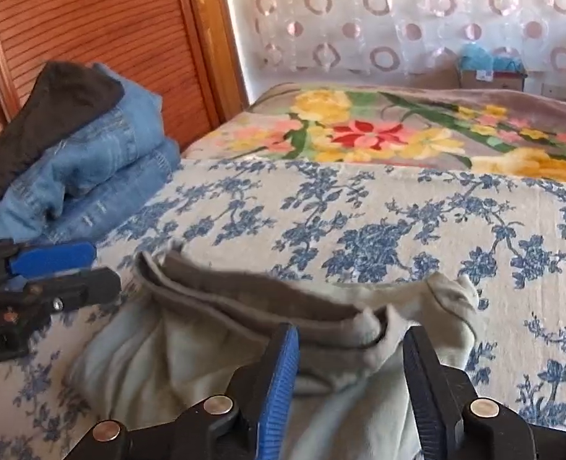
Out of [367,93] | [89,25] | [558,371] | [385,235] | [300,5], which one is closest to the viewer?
[558,371]

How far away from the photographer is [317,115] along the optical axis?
1138 mm

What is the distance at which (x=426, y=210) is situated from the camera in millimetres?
274

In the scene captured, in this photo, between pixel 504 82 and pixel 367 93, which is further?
pixel 504 82

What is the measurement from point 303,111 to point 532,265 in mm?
1048

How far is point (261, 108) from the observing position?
1.268 meters

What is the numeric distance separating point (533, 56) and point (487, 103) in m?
0.798

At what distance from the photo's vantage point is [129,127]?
14.01 inches

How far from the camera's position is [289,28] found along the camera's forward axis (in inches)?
75.76

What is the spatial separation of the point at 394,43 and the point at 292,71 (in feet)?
2.070

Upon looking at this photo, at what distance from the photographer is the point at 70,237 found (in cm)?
32.5

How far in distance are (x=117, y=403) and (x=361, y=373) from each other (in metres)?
0.134

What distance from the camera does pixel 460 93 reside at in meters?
1.081

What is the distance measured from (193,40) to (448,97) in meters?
0.875

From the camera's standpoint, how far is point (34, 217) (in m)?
0.291

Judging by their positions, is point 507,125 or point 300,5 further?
point 300,5

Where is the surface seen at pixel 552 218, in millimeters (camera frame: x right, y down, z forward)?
(198, -9, 232)

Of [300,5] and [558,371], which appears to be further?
[300,5]

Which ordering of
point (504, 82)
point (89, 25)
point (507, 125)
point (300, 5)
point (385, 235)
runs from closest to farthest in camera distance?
point (385, 235) → point (89, 25) → point (507, 125) → point (504, 82) → point (300, 5)

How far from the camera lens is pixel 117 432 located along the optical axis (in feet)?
0.229

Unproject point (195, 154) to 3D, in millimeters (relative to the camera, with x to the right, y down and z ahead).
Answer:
(-249, -210, 1044)

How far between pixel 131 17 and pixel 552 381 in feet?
3.959

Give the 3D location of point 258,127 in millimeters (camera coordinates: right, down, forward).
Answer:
(-80, -306, 1126)
